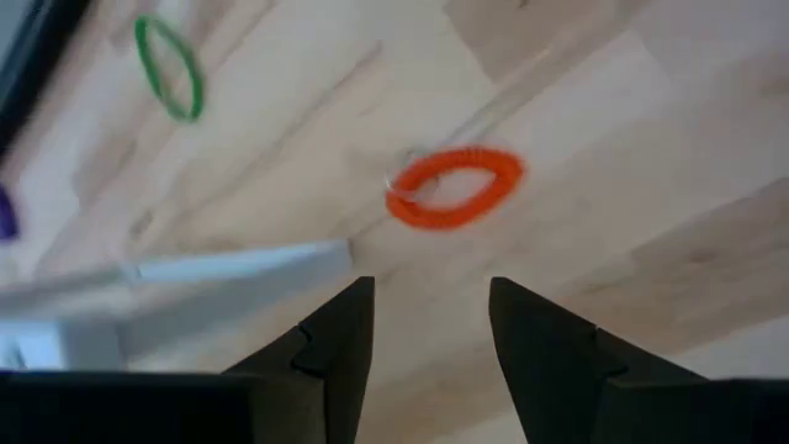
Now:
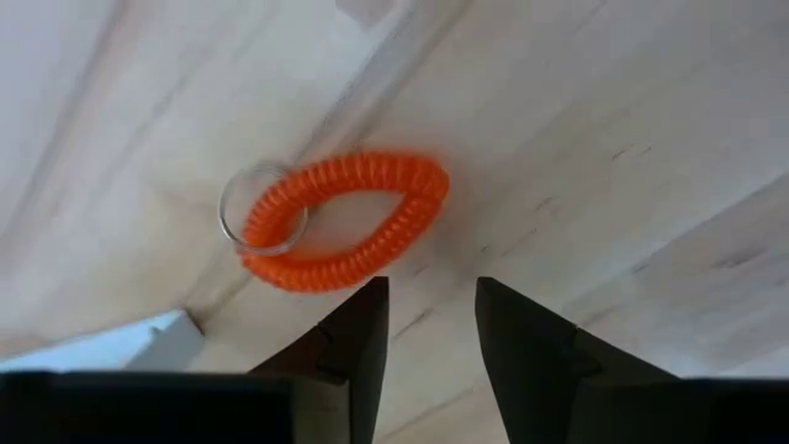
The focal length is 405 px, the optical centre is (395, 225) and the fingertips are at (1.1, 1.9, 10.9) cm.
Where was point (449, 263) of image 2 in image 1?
[513, 225]
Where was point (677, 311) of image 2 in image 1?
[663, 291]
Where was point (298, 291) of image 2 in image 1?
[417, 227]
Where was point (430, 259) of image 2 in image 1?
[501, 221]
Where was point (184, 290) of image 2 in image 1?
[347, 217]
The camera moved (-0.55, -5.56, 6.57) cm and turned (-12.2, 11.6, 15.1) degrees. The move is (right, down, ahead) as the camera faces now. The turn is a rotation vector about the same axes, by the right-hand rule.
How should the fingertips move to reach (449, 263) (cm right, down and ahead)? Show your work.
Same point in image 1: (513, 225)
Lens distortion: small
Corrected for the turn = (513, 225) rotated by (12.2, -11.6, -15.1) degrees = (415, 120)
Disparity in y = 120 - 263 = -143 px
Pixels from centre = 120 - 225 = -105 px
Depth = (focal length × move down - pixels from centre × move ahead) / disparity = (405 × (-5.56) - (-105) × 6.57) / (-143) = (-2251.8 - (-689.85)) / (-143) = -1561.95 / (-143) = 10.9 cm
Right of the camera = (x - centre x) × depth / focal length = (449 - 395) × 10.9 / 405 = 1.5 cm
Down from the camera = (y - centre y) × depth / focal length = (263 - 225) × 10.9 / 405 = 1.0 cm
Offset = (right, down, depth) - fingertips = (1.5, 1.0, 10.9) - (1.1, 1.9, 10.9) = (0.4, -0.9, 0.0) cm
Between the fingers? yes
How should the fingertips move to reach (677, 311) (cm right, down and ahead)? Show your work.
Same point in image 1: (663, 291)
Lens distortion: small
Corrected for the turn = (663, 291) rotated by (12.2, -11.6, -15.1) degrees = (556, 148)
Disparity in y = 148 - 311 = -163 px
Pixels from centre = 148 - 225 = -77 px
Depth = (focal length × move down - pixels from centre × move ahead) / disparity = (405 × (-5.56) - (-77) × 6.57) / (-163) = (-2251.8 - (-505.89)) / (-163) = -1745.91 / (-163) = 10.7 cm
Right of the camera = (x - centre x) × depth / focal length = (677 - 395) × 10.7 / 405 = 7.5 cm
Down from the camera = (y - centre y) × depth / focal length = (311 - 225) × 10.7 / 405 = 2.3 cm
Offset = (right, down, depth) - fingertips = (7.5, 2.3, 10.7) - (1.1, 1.9, 10.9) = (6.4, 0.4, -0.2) cm
Between the fingers? no
